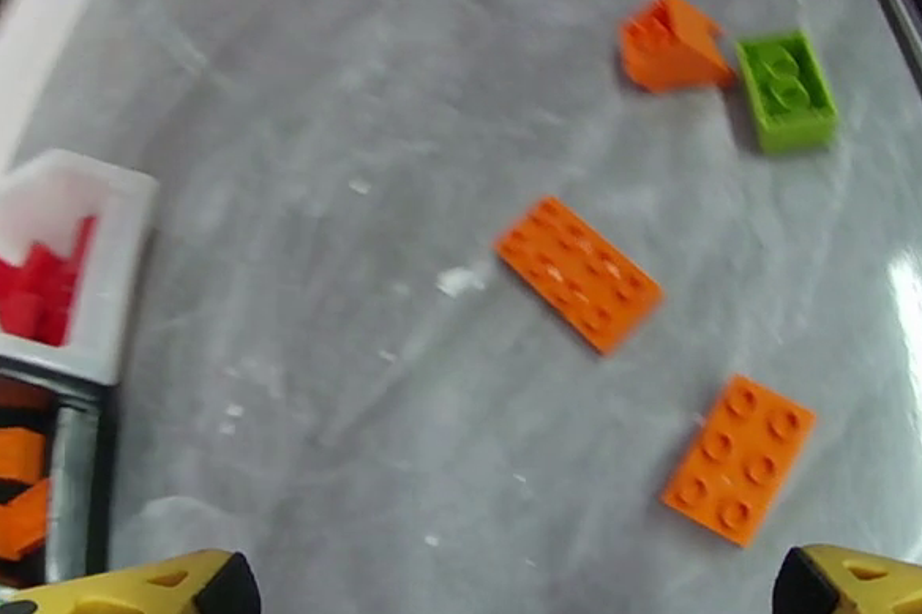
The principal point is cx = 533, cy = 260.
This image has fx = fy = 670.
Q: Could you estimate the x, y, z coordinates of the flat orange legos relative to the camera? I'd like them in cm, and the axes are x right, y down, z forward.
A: (2.1, 0.4, 24.6)
